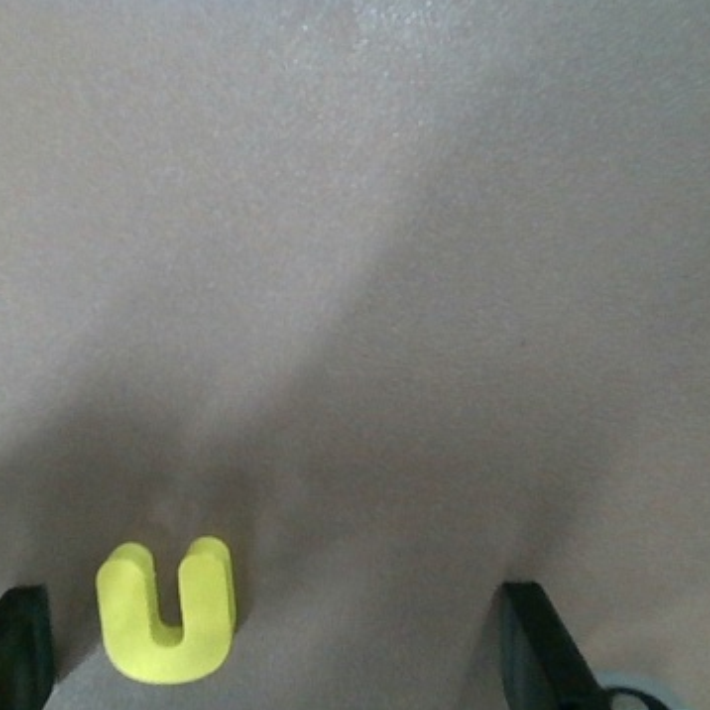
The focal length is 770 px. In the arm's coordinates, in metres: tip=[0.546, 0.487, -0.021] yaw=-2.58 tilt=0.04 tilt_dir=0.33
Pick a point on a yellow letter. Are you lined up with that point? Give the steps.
Yellow letter: at (165, 655)
Spot straight below the gripper: (276, 595)
Offset right in the picture ≈ -0.018 m
Offset up in the picture ≈ 0.002 m
Picture right, in the arm's axes = (cos(yaw), sin(yaw)) = (cos(-2.58), sin(-2.58)) = (-0.846, -0.533)
Picture up, in the arm's axes = (-sin(yaw), cos(yaw)) = (0.533, -0.846)
Move = offset right × picture right + offset up × picture up = -0.018 × (-0.846, -0.533) + 0.002 × (0.533, -0.846) = (0.016, 0.008) m
Target = tip + move = (0.546, 0.487) + (0.016, 0.008) = (0.562, 0.495) m
Length of the move = √(0.016² + 0.008²) = 0.018 m
Lined up (within 0.02 m)? 0.018 < 0.02, so yes
